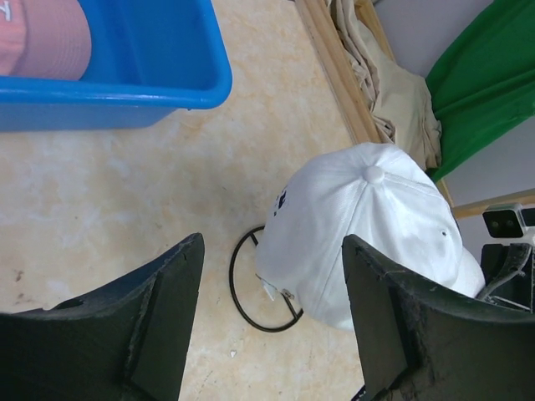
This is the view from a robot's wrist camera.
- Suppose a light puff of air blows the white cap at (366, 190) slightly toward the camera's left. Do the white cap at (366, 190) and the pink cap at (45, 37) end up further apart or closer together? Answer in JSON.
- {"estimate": "closer together"}
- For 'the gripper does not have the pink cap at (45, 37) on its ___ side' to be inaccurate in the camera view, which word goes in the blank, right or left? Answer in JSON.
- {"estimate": "left"}
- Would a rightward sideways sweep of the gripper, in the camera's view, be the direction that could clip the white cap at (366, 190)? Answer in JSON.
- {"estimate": "yes"}
